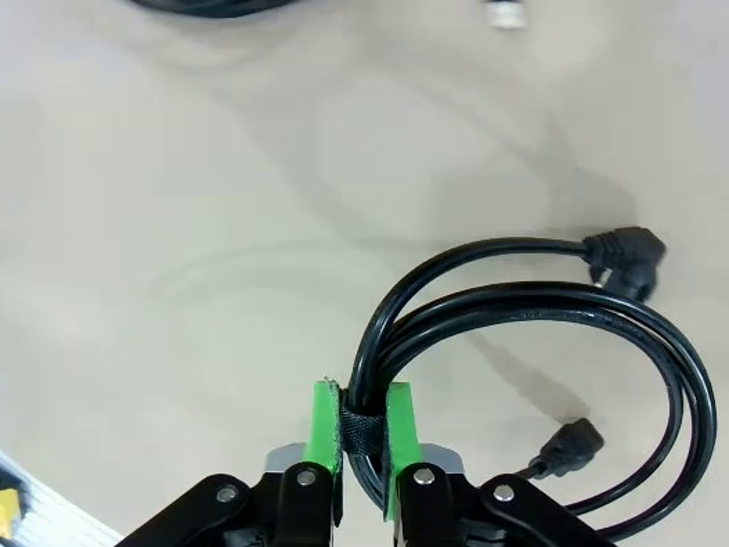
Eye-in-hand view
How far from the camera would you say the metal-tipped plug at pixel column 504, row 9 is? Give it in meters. 0.206m
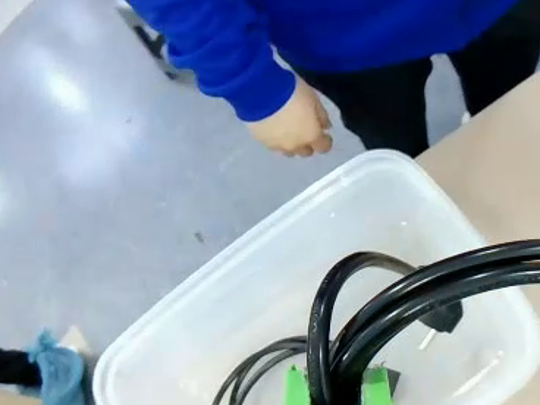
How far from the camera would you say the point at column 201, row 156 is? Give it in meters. 1.809m
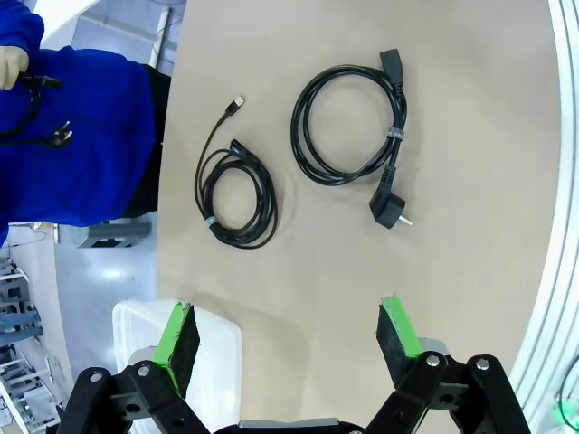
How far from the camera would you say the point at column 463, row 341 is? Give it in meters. 0.342m
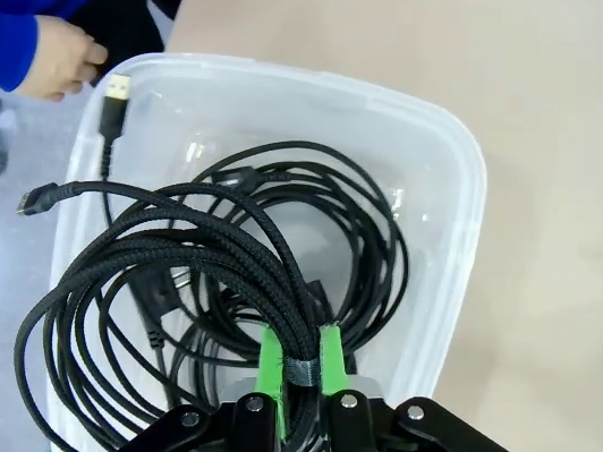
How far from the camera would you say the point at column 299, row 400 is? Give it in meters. 0.144m
